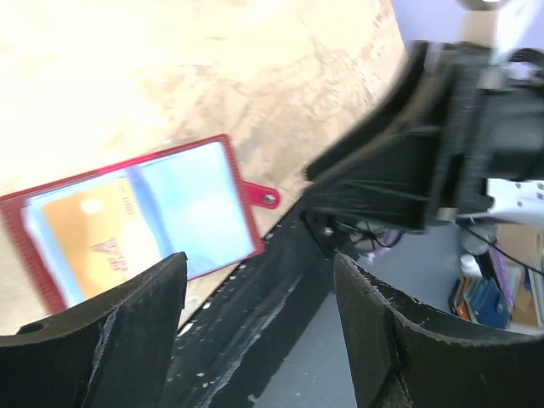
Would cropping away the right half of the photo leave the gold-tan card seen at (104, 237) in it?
yes
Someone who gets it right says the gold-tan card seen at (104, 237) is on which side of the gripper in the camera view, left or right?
left
